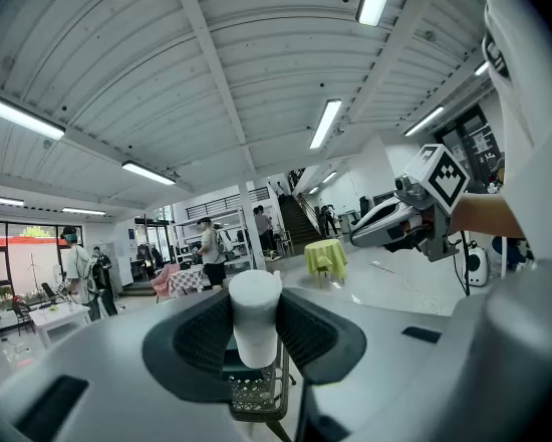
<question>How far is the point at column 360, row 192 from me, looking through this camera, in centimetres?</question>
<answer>467.9 centimetres</answer>
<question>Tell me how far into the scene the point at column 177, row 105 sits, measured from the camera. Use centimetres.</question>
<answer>128.0 centimetres</answer>
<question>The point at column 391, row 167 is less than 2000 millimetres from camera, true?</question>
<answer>No</answer>
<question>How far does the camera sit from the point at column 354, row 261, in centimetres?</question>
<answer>316.2 centimetres</answer>
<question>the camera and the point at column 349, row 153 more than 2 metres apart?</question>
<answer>Yes</answer>
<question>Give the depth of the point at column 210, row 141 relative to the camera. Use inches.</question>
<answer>86.2 inches</answer>
